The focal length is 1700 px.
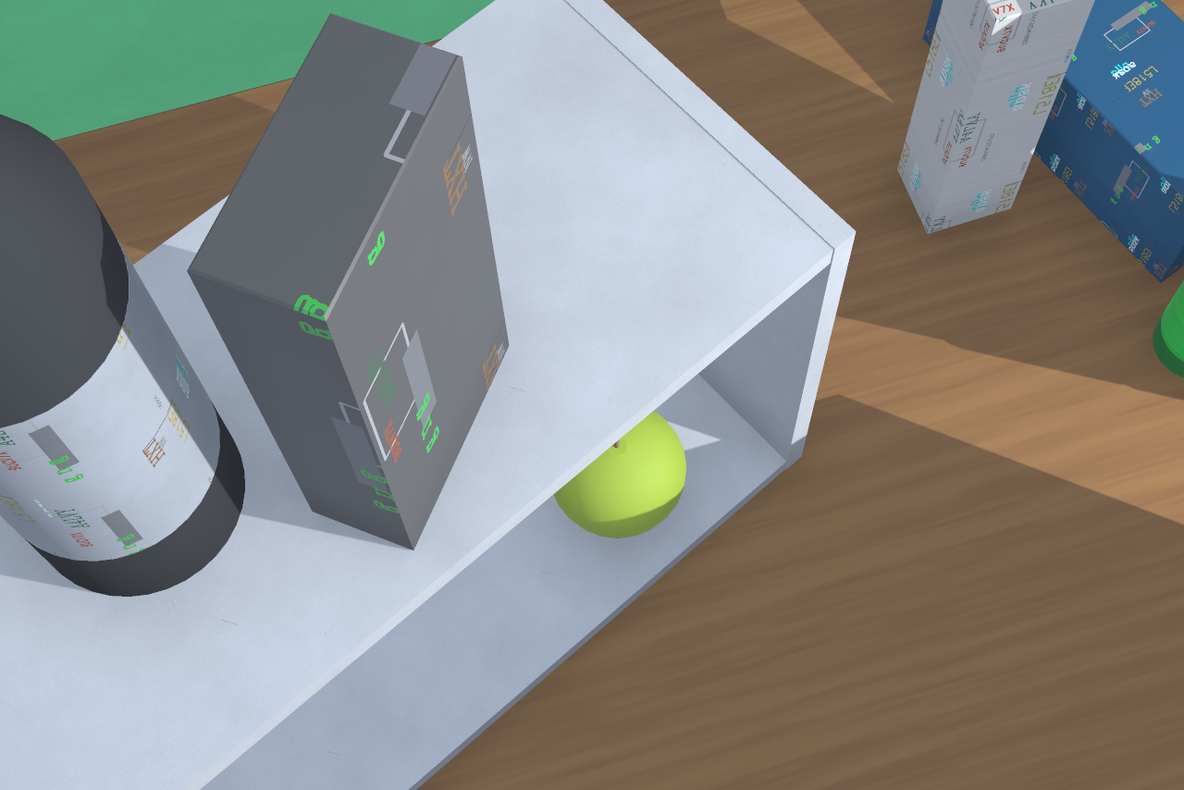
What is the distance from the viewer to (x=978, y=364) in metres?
0.862

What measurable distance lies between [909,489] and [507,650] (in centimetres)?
21.3

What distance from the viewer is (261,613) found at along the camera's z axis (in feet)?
1.908

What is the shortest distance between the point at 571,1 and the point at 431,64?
24.1cm

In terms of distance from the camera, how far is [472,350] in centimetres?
57.0

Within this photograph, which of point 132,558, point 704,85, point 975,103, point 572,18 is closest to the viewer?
point 132,558

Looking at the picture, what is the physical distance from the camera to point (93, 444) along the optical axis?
47.7cm

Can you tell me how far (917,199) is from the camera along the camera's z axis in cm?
89.1

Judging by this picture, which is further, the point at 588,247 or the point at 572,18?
the point at 572,18

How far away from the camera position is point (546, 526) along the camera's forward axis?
82.2cm

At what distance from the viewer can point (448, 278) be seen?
20.20 inches

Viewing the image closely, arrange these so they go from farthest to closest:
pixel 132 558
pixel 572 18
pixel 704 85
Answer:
pixel 704 85 > pixel 572 18 > pixel 132 558

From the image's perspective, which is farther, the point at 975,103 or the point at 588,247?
the point at 975,103

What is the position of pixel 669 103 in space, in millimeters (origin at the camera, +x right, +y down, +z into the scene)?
(30, -113, 660)

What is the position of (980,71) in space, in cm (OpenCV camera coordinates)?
(17.3, -14.4, 75.6)

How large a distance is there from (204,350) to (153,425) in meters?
0.126

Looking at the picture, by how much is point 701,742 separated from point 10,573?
0.337 metres

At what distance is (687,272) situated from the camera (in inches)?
24.80

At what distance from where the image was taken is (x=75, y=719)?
568mm

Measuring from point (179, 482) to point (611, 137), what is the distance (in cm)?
22.2

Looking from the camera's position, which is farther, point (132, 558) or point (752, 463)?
point (752, 463)

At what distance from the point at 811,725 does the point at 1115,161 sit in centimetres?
31.9

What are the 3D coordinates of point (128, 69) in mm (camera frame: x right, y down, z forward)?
(-391, -274, 1432)
